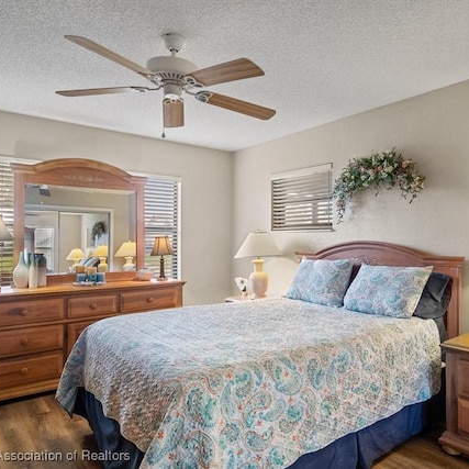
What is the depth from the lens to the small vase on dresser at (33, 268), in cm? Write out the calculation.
Opposite edges: (33, 253), (33, 288)
Actual size parallel to the image plane ≈ 32.1 cm
Size in pixels = 288 - 253 = 35 px
Focal length ≈ 390 px
Depth = focal length × actual size / size in pixels = 390 × 32.1 / 35 = 357.7 cm
